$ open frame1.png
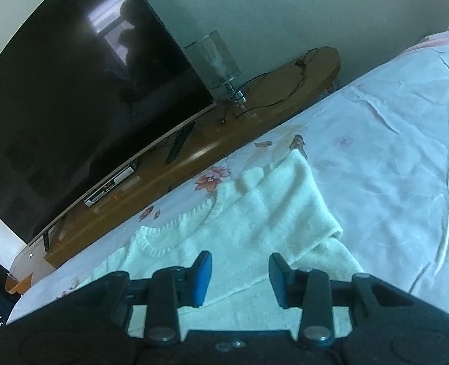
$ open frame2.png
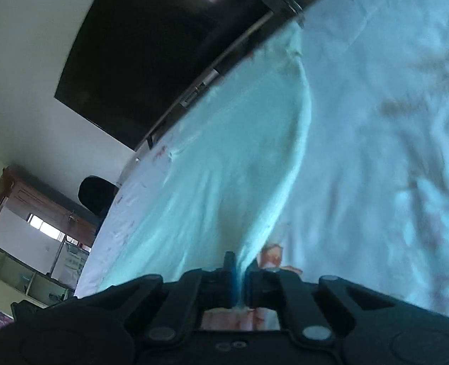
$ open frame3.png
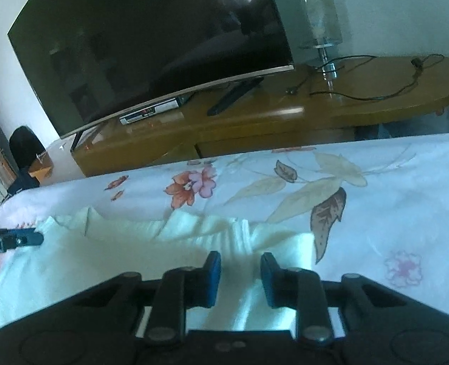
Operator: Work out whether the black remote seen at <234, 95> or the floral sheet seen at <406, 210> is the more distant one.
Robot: The black remote
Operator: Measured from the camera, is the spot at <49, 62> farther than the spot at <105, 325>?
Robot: Yes
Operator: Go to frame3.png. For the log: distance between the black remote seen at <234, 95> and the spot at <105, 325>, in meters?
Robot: About 0.703 m
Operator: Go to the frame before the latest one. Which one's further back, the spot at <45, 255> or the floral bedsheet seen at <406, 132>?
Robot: The spot at <45, 255>
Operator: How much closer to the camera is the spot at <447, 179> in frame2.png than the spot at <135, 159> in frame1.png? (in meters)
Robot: 0.802 m
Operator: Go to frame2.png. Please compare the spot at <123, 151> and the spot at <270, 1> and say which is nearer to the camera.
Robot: The spot at <270, 1>
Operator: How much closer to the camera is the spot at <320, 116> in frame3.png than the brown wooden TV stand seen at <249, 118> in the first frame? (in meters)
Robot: 0.284 m
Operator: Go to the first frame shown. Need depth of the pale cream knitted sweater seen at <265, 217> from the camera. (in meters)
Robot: About 0.295 m
